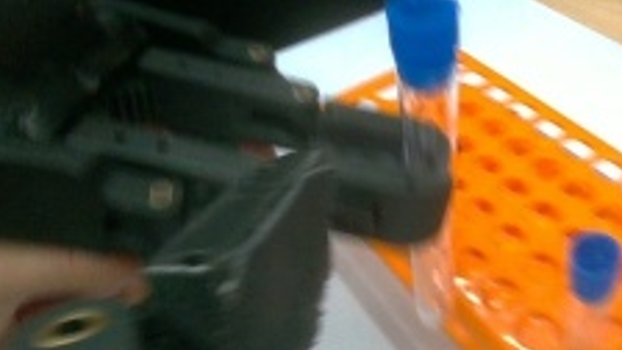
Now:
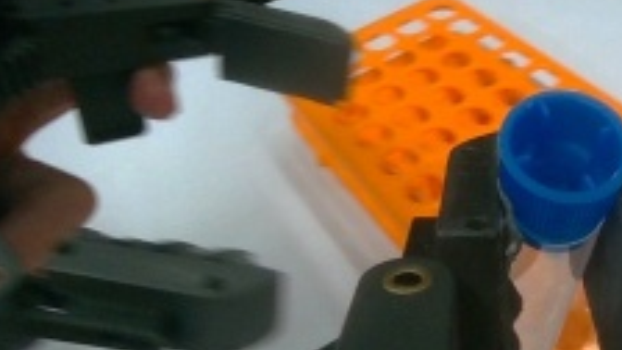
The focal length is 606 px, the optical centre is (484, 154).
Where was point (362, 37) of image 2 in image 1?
[374, 86]
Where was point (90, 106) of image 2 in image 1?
moved
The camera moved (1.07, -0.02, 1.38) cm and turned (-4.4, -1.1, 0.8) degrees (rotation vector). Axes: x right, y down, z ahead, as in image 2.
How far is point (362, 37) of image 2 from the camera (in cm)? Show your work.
Same point in image 1: (374, 86)
Lens distortion: small
Without the rotation = (374, 86) rotated by (4.4, 1.1, -0.8) degrees = (384, 40)
Disparity in x = 384 - 362 = 22 px
Pixels from centre = 384 - 484 = -100 px
Depth = (focal length * move right - pixels from centre * move ahead) / disparity = (606 * 1.07 - (-100) * 1.38) / 22 = (648.42 - (-138)) / 22 = 786.42 / 22 = 35.7 cm
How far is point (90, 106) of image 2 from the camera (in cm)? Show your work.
Same point in image 1: it moved, so can't triangulate
Depth ~ 16.8 cm
